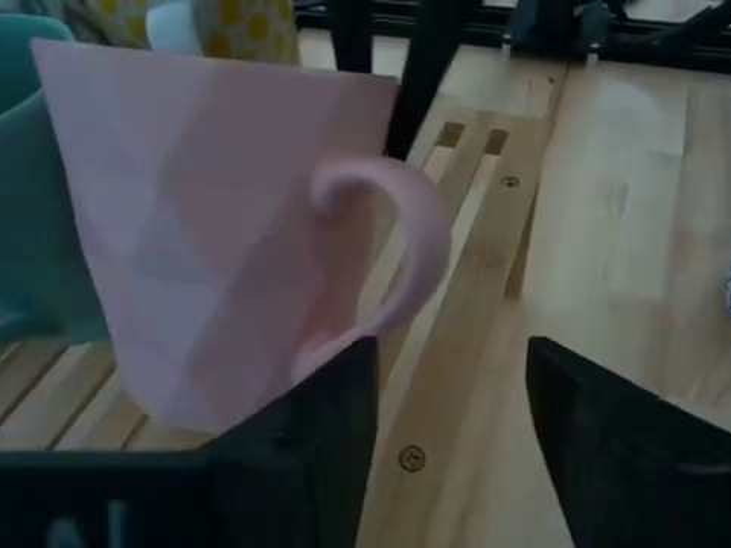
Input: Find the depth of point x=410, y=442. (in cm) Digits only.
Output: 16.2
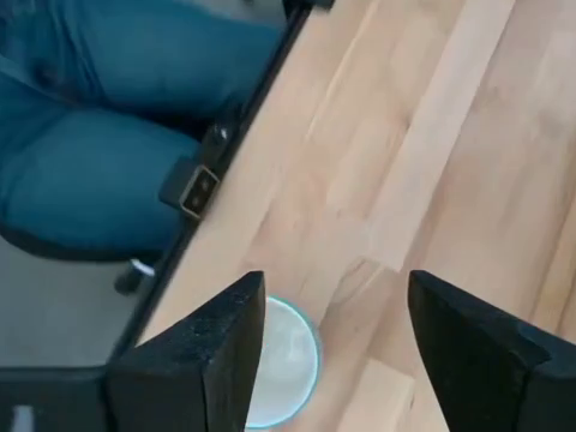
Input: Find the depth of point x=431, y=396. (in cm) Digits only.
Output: 32.4
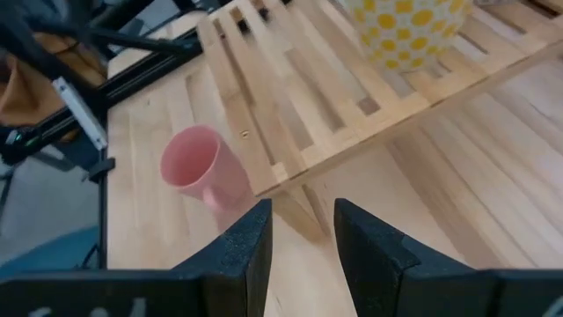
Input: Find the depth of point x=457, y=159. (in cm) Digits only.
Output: 33.4
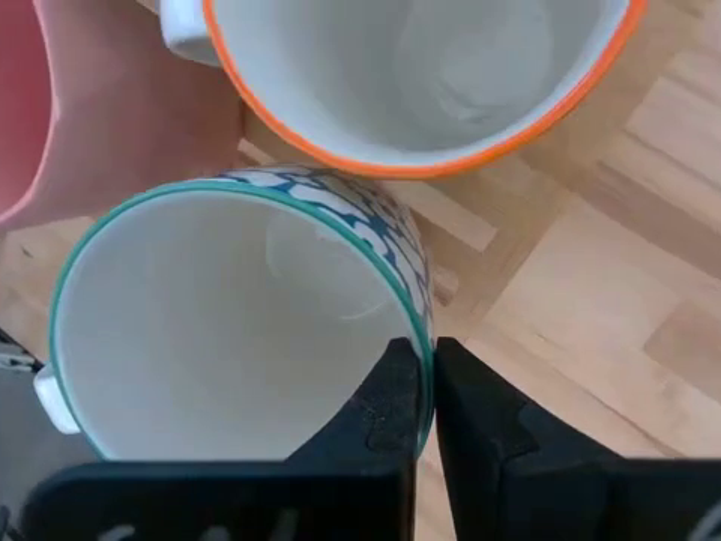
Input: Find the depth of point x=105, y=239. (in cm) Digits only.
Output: 11.0
